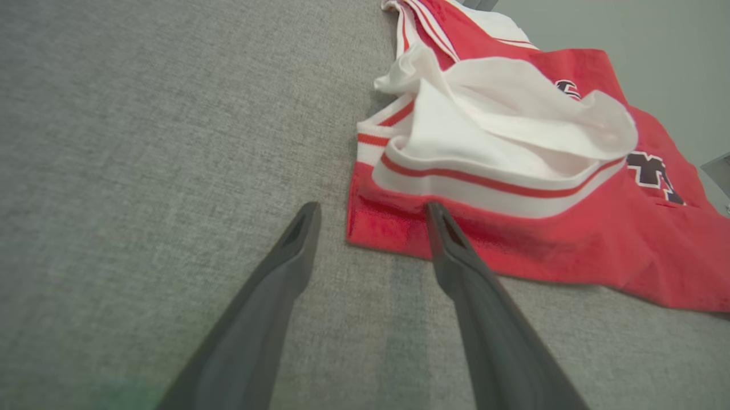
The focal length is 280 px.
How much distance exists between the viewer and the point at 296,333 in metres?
0.084

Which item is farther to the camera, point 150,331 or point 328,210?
point 328,210

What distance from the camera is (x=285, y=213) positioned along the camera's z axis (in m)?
0.098

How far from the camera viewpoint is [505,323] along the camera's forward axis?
0.062 meters

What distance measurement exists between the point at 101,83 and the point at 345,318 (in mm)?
120

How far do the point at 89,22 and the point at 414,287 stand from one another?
0.168 metres

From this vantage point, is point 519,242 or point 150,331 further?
point 519,242

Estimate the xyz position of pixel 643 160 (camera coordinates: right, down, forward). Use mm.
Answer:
(224, -29, 215)

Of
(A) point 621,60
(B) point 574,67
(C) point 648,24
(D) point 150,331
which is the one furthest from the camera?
(A) point 621,60

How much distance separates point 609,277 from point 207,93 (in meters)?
0.194

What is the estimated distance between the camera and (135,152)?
0.290ft

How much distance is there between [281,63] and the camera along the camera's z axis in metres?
0.132

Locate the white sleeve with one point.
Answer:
(485,130)

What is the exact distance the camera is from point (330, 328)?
88 mm

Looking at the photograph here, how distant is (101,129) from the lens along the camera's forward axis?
8.8cm

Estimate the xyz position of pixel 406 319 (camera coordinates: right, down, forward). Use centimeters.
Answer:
(1.5, 4.4, 9.8)

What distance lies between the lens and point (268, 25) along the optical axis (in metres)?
0.143

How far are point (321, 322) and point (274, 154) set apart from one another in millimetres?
63
